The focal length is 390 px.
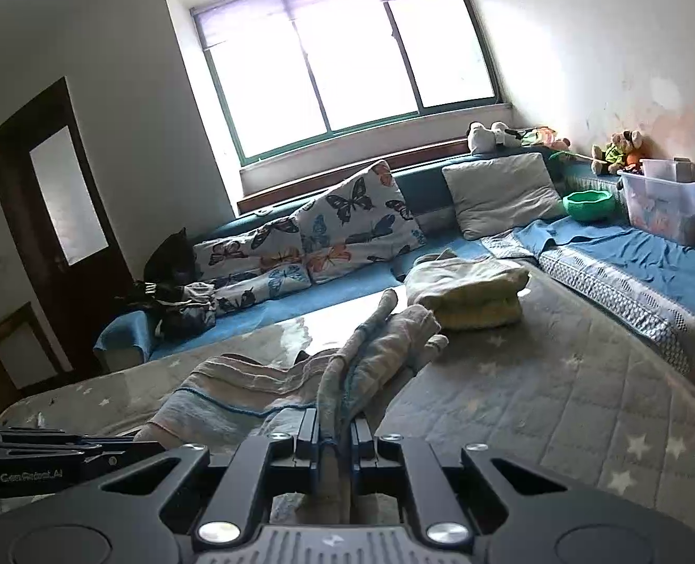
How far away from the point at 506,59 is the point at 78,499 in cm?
308.4

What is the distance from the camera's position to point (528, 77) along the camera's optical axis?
217.8 cm

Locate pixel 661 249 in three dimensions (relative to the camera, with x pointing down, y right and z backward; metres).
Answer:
(-0.158, 1.161, -1.096)

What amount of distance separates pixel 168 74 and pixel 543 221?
215.7 centimetres

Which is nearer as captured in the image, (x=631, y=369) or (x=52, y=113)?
(x=631, y=369)

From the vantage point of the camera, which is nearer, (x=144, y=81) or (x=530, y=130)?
(x=144, y=81)

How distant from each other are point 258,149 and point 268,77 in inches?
22.41

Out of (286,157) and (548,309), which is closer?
(548,309)

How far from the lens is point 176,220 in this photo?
2116mm

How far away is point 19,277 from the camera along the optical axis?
2.135 m

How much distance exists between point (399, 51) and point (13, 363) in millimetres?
3912

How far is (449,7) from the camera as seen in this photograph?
2428 millimetres

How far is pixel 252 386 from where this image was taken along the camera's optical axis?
271mm

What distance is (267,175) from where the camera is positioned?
2660mm

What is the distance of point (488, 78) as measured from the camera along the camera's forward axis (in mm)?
2619

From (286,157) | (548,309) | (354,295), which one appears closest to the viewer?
(548,309)

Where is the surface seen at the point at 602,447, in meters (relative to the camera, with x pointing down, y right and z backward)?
(0.124, 0.205, -0.241)

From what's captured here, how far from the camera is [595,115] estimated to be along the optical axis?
1.679 meters

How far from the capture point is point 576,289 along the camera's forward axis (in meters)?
1.160

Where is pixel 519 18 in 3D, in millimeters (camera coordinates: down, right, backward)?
(-1753, 1121, -1931)

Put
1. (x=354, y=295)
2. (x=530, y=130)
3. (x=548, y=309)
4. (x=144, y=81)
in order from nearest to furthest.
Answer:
(x=548, y=309), (x=354, y=295), (x=144, y=81), (x=530, y=130)

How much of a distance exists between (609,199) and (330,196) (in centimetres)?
135.4

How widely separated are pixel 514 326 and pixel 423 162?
6.232 ft
